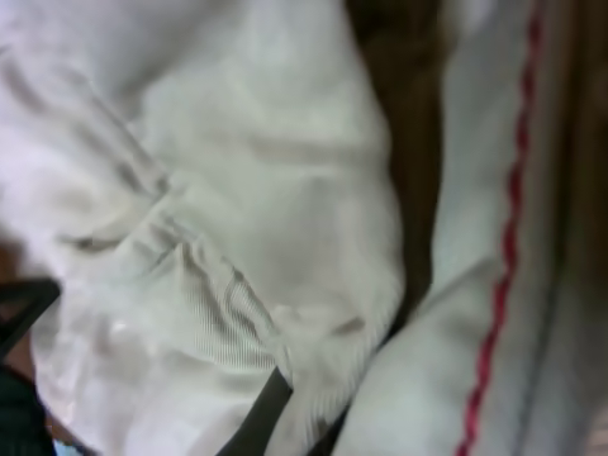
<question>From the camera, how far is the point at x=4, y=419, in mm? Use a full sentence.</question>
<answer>In this image, the depth of the point at x=4, y=419 is roughly 583 millimetres.</answer>
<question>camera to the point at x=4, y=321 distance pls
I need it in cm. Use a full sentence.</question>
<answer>From the viewpoint of this photo, the point at x=4, y=321 is 39.7 centimetres away.</answer>
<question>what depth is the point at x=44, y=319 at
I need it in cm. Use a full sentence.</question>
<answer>In camera coordinates, the point at x=44, y=319 has a depth of 41.9 centimetres.</answer>
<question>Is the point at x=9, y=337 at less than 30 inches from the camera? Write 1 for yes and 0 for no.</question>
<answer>1</answer>
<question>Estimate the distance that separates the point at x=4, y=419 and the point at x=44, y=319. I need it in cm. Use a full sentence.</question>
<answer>A straight line from the point at x=4, y=419 to the point at x=44, y=319 would be 28.1 centimetres long.</answer>
